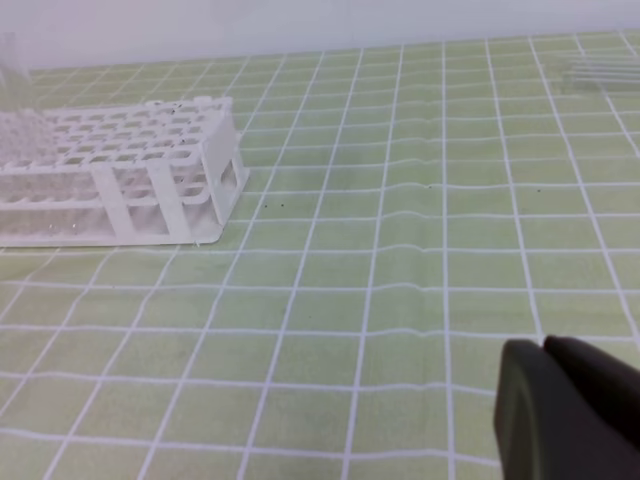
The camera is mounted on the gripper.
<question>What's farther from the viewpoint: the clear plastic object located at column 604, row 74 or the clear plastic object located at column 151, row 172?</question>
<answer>the clear plastic object located at column 604, row 74</answer>
